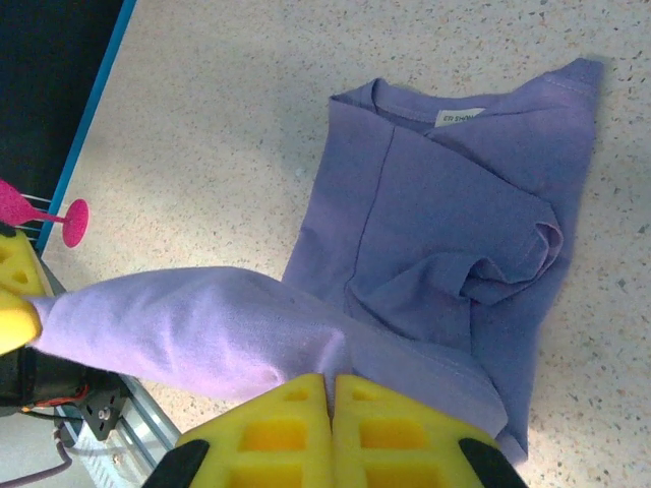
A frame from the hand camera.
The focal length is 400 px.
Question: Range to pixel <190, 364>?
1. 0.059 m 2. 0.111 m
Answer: 2

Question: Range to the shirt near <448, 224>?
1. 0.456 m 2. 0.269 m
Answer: 2

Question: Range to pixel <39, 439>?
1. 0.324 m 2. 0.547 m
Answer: 2

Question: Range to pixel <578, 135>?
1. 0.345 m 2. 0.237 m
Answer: 2

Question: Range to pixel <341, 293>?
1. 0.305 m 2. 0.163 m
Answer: 1

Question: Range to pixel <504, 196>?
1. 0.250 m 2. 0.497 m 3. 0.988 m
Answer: 1

